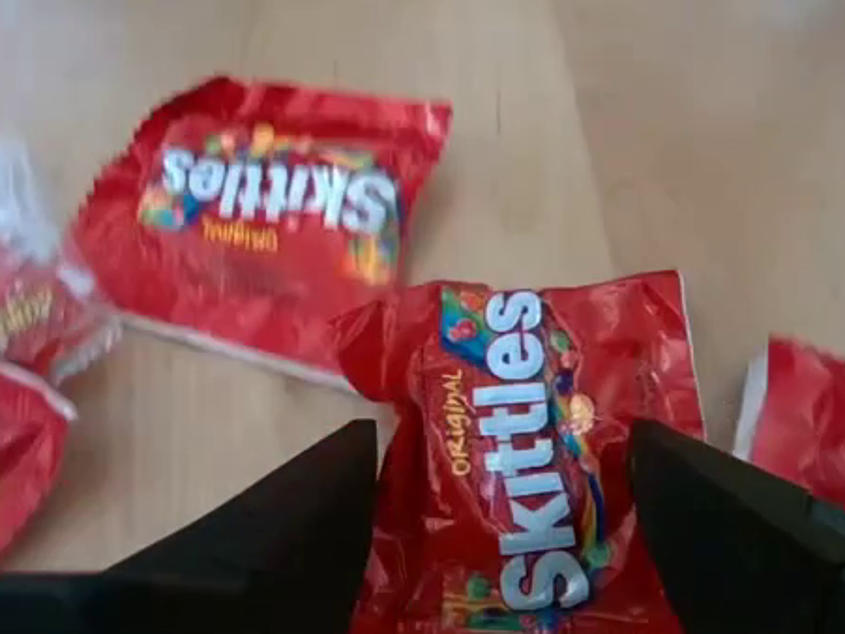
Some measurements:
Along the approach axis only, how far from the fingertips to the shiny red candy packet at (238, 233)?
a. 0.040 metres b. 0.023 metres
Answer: a
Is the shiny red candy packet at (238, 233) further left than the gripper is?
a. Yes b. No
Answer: a
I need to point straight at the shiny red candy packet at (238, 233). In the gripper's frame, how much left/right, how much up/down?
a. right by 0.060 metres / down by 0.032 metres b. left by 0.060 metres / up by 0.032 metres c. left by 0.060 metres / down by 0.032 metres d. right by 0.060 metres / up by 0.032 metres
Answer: b
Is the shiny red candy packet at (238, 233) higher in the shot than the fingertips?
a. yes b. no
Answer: a
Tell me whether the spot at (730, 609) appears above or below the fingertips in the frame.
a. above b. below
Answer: b
